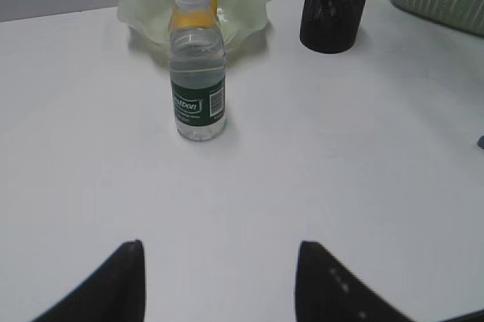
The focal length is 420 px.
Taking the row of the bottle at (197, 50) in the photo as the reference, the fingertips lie below it.
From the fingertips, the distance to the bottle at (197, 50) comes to 30.7 cm.
